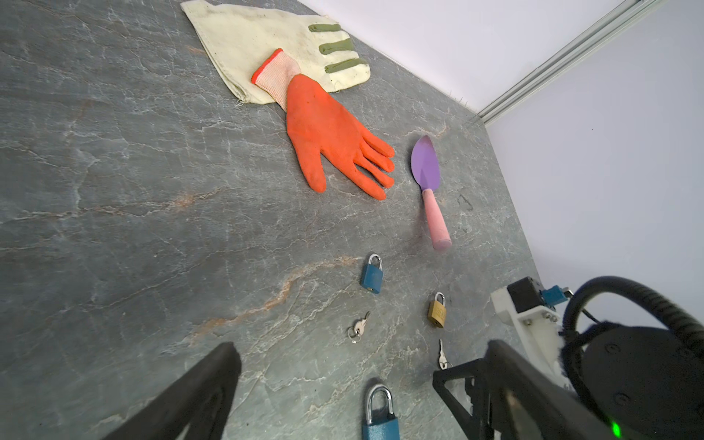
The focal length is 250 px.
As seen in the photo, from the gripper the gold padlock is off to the right.
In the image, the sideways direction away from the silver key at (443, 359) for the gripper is left.
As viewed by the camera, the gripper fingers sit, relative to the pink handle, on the left.
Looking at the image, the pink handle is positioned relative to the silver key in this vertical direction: up.
